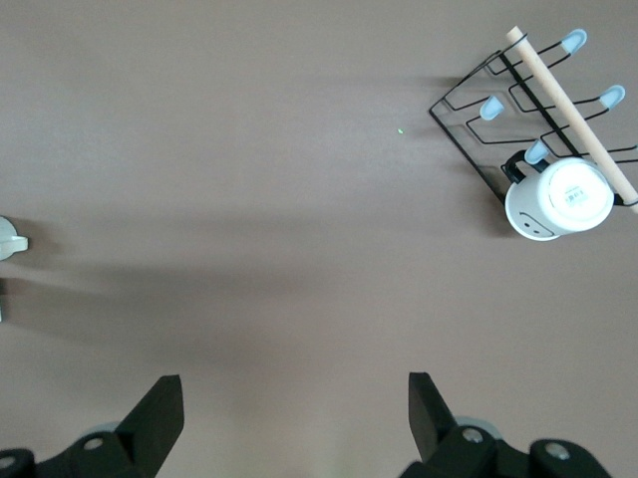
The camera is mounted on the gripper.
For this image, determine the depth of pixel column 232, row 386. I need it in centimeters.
around 65.8 centimeters
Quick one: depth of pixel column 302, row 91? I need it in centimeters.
around 58.1 centimeters
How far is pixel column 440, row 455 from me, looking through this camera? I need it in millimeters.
around 97 millimeters
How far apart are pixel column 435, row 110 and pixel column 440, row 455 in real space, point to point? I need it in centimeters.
around 56.1 centimeters
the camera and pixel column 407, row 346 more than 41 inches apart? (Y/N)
N
